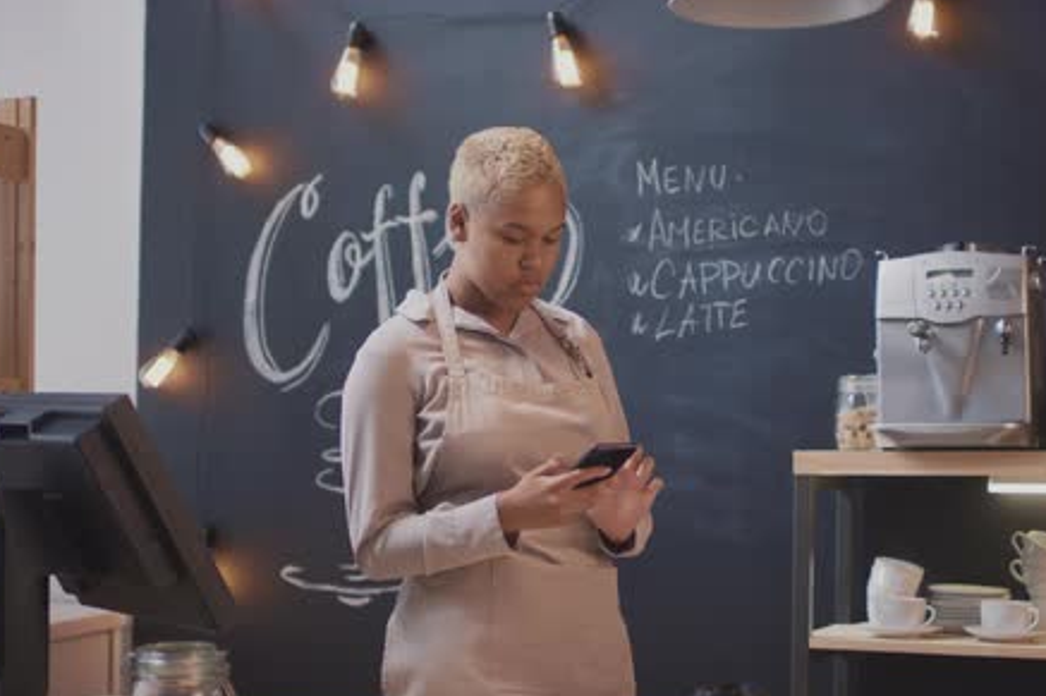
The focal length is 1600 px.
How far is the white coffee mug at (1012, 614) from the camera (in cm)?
339.5
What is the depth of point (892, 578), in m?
3.56
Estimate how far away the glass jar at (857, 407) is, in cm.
363.9
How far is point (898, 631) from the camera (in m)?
3.50
